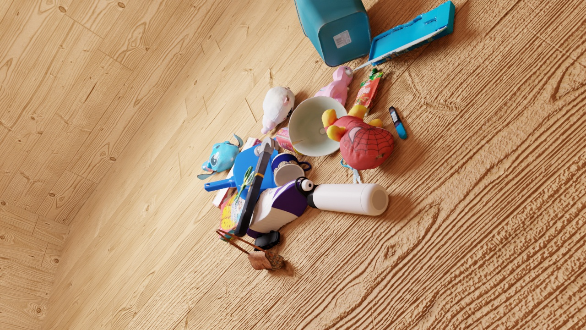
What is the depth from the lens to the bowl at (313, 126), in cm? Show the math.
Edge pixels: (317, 96), (317, 156)
Physical size across the line of sight ≈ 16.9 cm
Size in the image = 156 - 96 = 60 px
Focal length ≈ 420 px
Distance = focal length × physical size / size in the image = 420 × 16.9 / 60 = 118.3 cm
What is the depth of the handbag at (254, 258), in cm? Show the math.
Edge pixels: (215, 232), (283, 262)
Physical size across the line of sight ≈ 18.7 cm
Size in the image = √((283 - 215)² + (262 - 232)²) = 74 px
Distance = focal length × physical size / size in the image = 420 × 18.7 / 74 = 106.1 cm
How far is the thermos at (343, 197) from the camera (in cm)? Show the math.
Edge pixels: (307, 199), (388, 199)
Physical size across the line of sight ≈ 18.9 cm
Size in the image = 388 - 307 = 81 px
Distance = focal length × physical size / size in the image = 420 × 18.9 / 81 = 98.0 cm
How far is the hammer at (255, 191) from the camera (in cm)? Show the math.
Edge pixels: (269, 137), (235, 235)
Physical size across the line of sight ≈ 29.6 cm
Size in the image = √((269 - 235)² + (235 - 137)²) = 104 px
Distance = focal length × physical size / size in the image = 420 × 29.6 / 104 = 119.5 cm
